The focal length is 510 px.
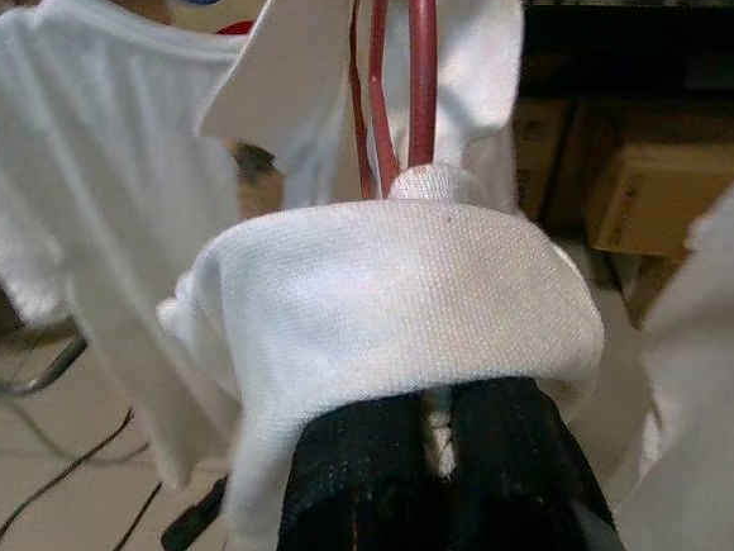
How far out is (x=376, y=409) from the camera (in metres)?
0.06

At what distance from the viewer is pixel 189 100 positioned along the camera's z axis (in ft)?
1.07

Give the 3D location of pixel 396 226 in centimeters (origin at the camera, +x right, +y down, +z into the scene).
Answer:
(0.4, -0.7, 6.9)

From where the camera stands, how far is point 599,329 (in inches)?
3.13

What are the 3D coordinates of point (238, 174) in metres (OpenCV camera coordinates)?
(-0.091, -0.072, 0.362)

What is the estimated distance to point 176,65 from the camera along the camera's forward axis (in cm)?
30.6

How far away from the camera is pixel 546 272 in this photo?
78 millimetres

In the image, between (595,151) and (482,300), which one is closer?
(482,300)

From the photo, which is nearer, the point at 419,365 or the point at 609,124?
the point at 419,365

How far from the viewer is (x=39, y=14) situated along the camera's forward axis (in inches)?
11.27

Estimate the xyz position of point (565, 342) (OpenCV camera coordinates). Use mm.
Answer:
(28, 10, 72)

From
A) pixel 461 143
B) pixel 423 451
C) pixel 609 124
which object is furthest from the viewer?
pixel 609 124

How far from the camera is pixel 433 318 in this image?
64 millimetres

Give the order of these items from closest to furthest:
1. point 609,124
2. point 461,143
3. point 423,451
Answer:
point 423,451
point 461,143
point 609,124

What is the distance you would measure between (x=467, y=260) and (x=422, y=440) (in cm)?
2.4

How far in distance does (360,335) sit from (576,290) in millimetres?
37

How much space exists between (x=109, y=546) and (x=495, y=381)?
3.317 feet

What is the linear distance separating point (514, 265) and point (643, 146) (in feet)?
3.14

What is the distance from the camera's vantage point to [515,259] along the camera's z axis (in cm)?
7.4

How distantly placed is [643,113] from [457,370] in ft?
3.50

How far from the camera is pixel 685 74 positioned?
2.847ft

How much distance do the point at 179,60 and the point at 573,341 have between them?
30.4 cm
